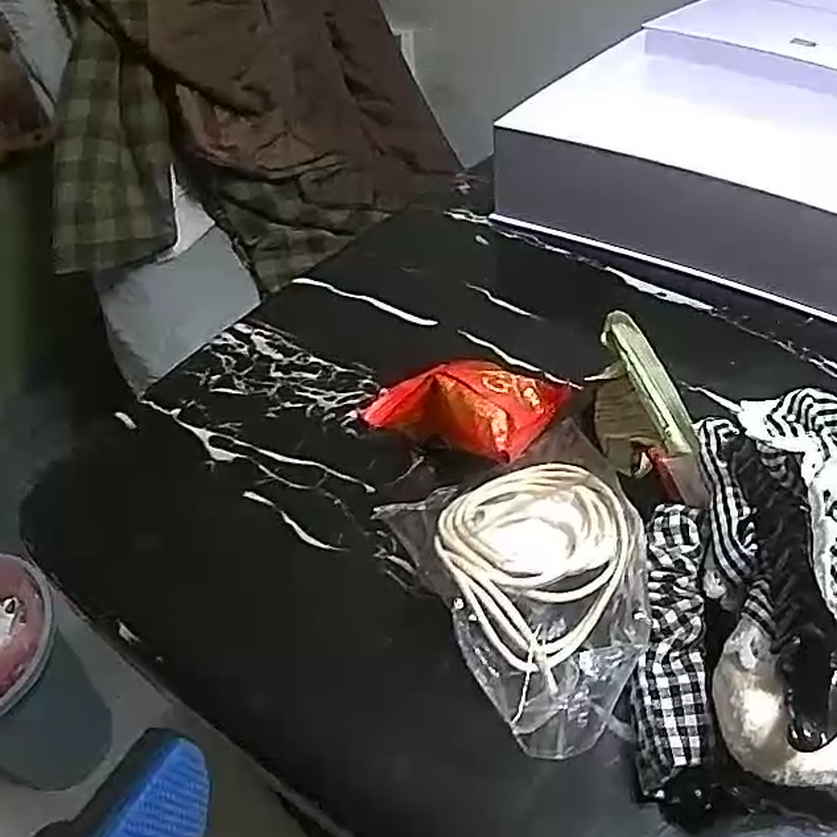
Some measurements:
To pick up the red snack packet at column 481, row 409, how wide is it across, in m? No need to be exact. 0.03 metres.
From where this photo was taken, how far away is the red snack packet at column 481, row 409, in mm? 288 millimetres.
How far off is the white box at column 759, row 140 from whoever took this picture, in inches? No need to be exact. 20 inches.
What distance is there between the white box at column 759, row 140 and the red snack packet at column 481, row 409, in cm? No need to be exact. 35 centimetres.
